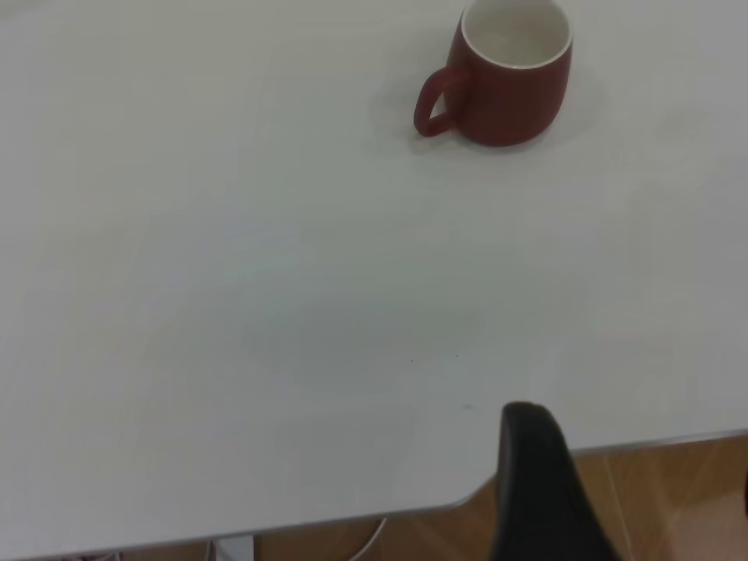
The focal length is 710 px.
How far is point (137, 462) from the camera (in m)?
0.458
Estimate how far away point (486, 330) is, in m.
0.495
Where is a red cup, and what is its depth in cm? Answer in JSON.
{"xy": [503, 81], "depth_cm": 49.9}
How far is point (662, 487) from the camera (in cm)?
117.2
